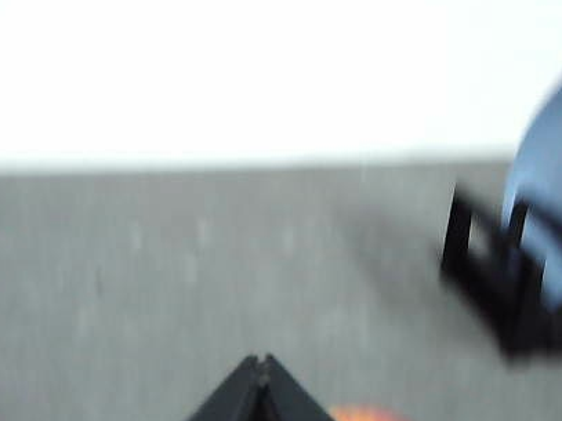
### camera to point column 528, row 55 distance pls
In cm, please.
79

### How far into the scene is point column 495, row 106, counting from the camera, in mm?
809

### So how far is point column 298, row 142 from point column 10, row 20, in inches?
14

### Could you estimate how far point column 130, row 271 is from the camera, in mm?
516

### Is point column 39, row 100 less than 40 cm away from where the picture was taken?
No

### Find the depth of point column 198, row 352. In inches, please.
16

